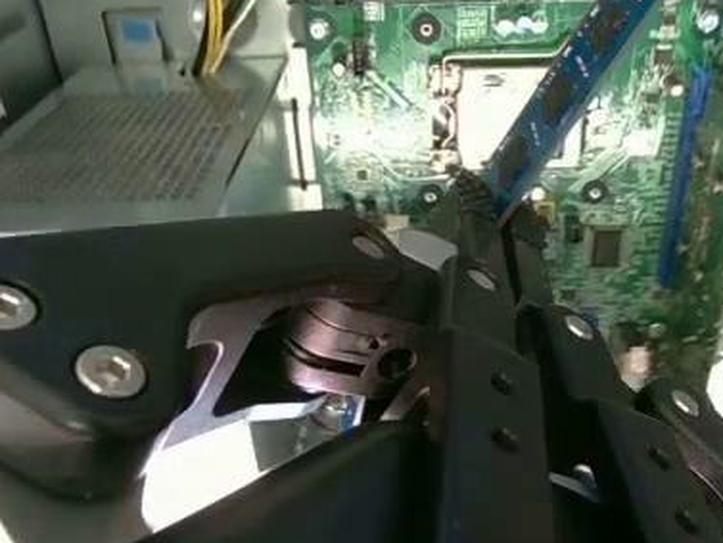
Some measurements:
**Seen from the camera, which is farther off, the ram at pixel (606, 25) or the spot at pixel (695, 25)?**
spot at pixel (695, 25)

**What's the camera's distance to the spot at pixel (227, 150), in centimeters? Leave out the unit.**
24.3

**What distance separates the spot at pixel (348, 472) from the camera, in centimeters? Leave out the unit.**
7.8

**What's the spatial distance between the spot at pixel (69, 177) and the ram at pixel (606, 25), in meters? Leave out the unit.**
0.160

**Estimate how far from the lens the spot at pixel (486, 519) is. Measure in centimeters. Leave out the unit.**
7.0

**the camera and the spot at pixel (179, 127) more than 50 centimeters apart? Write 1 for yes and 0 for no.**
0

